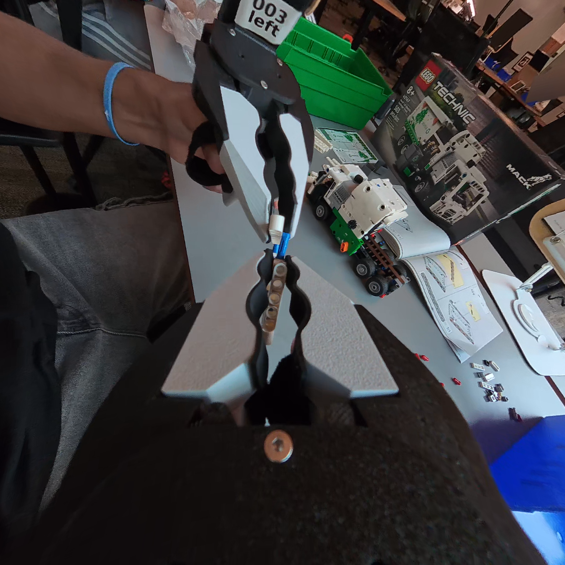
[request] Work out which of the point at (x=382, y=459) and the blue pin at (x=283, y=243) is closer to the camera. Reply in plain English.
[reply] The point at (x=382, y=459) is closer to the camera.
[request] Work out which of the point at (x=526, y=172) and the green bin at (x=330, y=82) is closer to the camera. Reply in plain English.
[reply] The point at (x=526, y=172) is closer to the camera.
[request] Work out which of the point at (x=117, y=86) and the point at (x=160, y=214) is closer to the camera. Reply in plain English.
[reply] The point at (x=117, y=86) is closer to the camera.
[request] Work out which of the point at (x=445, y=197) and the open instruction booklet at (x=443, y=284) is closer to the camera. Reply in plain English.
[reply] The open instruction booklet at (x=443, y=284) is closer to the camera.
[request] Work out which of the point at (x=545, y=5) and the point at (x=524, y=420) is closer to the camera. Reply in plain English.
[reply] The point at (x=524, y=420) is closer to the camera.
